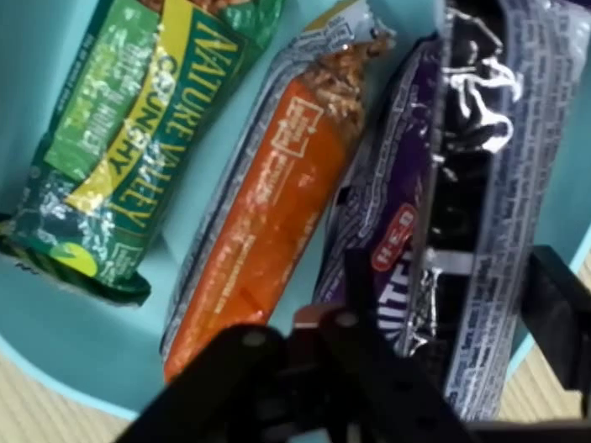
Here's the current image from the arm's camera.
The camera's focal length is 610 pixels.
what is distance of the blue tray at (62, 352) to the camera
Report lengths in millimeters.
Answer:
Roughly 208 mm
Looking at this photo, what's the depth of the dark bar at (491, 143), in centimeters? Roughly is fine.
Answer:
Roughly 13 cm
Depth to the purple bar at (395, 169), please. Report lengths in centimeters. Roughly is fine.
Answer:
Roughly 17 cm
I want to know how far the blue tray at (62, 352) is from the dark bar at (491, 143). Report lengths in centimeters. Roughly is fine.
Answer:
Roughly 15 cm
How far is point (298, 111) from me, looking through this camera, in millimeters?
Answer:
Roughly 153 mm
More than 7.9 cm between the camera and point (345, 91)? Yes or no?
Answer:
Yes
